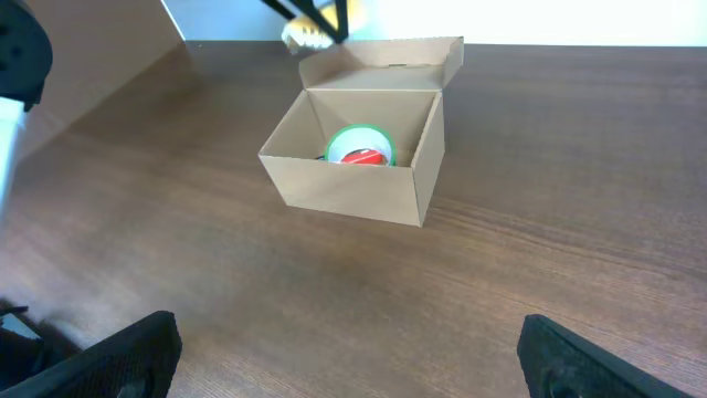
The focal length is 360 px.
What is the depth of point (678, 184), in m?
0.387
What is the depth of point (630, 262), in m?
0.345
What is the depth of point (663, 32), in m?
0.534
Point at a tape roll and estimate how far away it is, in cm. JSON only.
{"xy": [359, 137], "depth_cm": 46.8}
